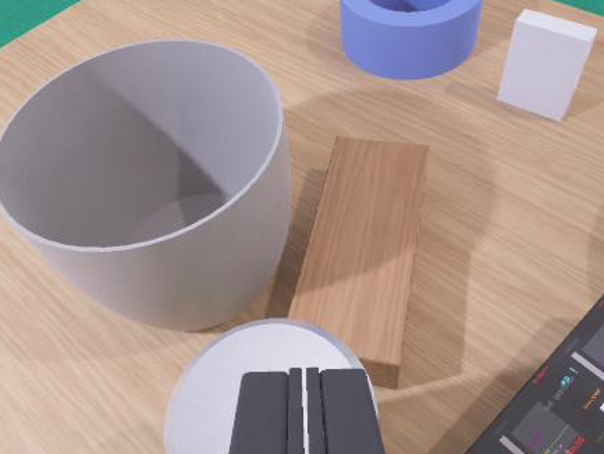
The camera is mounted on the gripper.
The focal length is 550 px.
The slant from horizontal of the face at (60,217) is 82 degrees.
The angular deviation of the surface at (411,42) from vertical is 0 degrees.
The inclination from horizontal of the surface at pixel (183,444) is 0 degrees.
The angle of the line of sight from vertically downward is 36 degrees.
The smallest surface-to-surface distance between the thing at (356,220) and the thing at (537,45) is 0.095 m.
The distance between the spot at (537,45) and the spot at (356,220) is 0.172 m.
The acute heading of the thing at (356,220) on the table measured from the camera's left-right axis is 77 degrees.
